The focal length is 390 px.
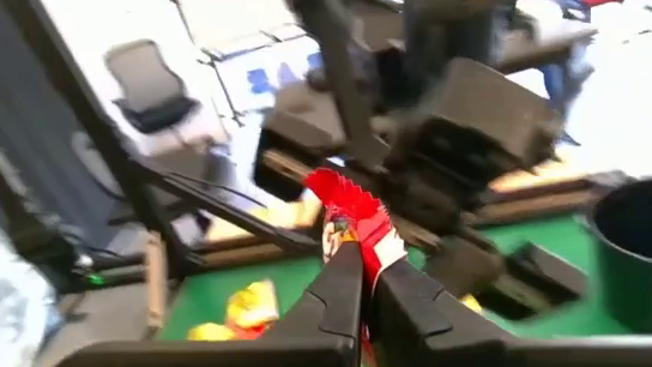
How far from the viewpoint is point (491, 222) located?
603 mm

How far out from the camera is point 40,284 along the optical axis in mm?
2144

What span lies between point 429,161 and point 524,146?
47 millimetres

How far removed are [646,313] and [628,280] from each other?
0.158ft

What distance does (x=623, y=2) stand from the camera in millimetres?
2022

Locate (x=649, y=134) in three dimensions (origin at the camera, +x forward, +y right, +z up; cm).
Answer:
(201.9, 169.7, 25.5)

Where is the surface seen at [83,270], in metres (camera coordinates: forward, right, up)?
(0.760, -0.476, -0.171)

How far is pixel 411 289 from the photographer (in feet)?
0.241

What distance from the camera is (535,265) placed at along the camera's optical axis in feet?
0.649

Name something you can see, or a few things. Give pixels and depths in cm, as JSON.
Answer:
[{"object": "red packet", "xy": [352, 221], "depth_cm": 10.8}]

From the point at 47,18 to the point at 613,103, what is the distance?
2.842 m

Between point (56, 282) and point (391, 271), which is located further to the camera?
point (56, 282)

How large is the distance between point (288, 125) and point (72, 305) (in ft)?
8.869

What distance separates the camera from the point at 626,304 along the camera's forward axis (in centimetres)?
39.1

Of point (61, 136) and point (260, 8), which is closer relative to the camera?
point (61, 136)

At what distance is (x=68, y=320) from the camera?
2.195m

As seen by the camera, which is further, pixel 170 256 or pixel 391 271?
pixel 170 256

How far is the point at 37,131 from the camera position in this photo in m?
1.856
